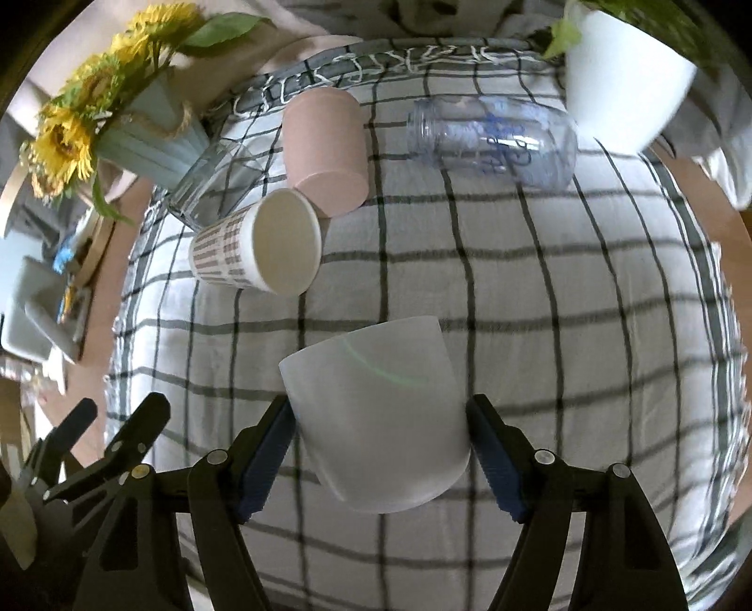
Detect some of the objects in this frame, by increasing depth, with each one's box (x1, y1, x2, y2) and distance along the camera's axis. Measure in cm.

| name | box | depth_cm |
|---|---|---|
| clear plastic bottle | [407, 95, 578, 191] | 14.3 |
| patterned paper cup | [189, 188, 322, 296] | 16.5 |
| pink cup | [282, 86, 369, 217] | 17.6 |
| clear drinking glass | [166, 140, 264, 232] | 23.3 |

